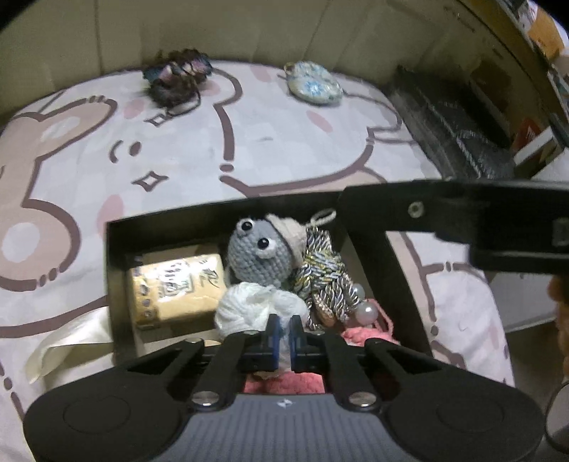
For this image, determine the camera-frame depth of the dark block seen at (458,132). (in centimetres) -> approximately 33.8 centimeters
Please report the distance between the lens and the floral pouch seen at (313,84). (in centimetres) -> approximately 33.4 centimeters
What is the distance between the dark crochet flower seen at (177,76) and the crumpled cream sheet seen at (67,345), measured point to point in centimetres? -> approximately 30.6 centimeters
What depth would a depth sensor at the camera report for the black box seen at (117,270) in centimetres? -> approximately 14.4 centimeters
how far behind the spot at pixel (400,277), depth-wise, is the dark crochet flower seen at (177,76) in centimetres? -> approximately 6.6 centimeters
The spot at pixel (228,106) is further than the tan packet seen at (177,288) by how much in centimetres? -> approximately 12.6 centimeters
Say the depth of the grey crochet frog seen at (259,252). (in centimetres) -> approximately 16.3 centimeters
